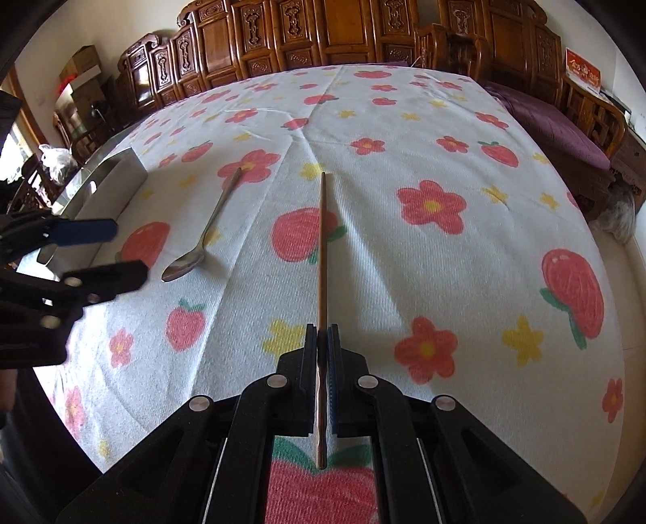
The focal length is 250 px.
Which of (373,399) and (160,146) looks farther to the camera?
(160,146)

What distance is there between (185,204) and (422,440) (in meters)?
0.264

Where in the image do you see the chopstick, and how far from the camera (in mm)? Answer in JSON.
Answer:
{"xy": [322, 258], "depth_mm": 155}

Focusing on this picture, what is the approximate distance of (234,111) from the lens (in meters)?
0.353

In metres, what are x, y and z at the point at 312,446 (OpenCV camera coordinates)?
(-0.005, 0.086, 0.100)

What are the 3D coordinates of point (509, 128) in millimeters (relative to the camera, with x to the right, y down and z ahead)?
(270, -207, 234)

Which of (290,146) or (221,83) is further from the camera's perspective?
(221,83)

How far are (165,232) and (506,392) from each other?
0.291 metres

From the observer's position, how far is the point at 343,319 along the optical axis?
0.442 feet

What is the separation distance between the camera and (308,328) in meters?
0.116

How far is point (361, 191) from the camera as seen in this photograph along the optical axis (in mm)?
186

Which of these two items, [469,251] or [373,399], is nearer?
[373,399]

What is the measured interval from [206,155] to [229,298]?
223 millimetres

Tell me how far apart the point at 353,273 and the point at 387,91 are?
1.153 feet

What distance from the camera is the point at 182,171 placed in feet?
0.857

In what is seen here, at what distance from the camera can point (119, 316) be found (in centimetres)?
15.9

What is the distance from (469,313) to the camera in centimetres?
12.4

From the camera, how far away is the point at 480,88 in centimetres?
33.7
